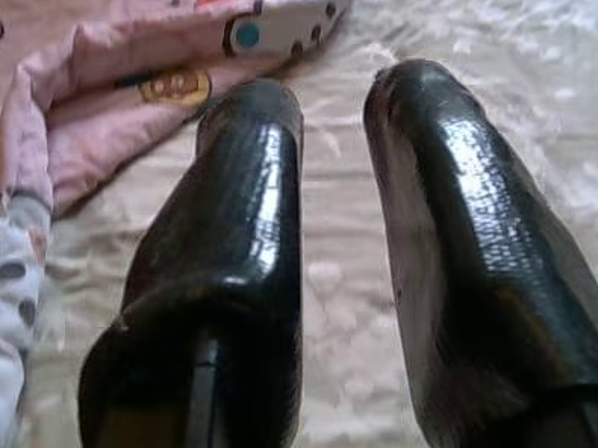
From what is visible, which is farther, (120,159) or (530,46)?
(530,46)

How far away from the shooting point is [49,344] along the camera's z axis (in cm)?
45.0

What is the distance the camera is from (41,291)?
48.0 centimetres

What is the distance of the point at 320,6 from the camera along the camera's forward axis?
671 millimetres

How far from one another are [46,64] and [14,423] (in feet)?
1.017

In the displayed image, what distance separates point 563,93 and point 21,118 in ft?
1.810

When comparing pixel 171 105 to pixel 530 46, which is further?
pixel 530 46

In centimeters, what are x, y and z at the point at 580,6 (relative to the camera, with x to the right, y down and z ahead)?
(37.5, -29.0, 77.2)

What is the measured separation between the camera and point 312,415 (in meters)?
0.416

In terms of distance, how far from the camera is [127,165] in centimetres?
57.5

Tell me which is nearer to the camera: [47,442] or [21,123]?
[47,442]

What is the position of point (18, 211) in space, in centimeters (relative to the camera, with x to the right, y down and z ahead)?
(-21.9, -1.0, 47.9)

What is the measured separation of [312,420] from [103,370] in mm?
359

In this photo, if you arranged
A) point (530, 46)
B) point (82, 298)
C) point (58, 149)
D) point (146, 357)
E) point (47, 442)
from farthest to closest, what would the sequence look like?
1. point (530, 46)
2. point (58, 149)
3. point (82, 298)
4. point (47, 442)
5. point (146, 357)

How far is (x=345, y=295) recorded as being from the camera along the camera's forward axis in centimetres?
48.1

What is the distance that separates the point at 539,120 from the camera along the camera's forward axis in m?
0.626

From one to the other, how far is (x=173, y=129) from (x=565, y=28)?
1.672 feet

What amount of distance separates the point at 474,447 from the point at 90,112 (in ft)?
1.867

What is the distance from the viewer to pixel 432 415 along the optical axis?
0.093m

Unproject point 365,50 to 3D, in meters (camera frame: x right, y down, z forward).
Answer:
(0.079, -0.208, 0.712)

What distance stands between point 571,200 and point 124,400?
55.0 cm

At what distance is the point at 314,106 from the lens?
0.641 metres

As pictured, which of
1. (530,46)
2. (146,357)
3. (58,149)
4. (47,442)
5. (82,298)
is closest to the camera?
(146,357)
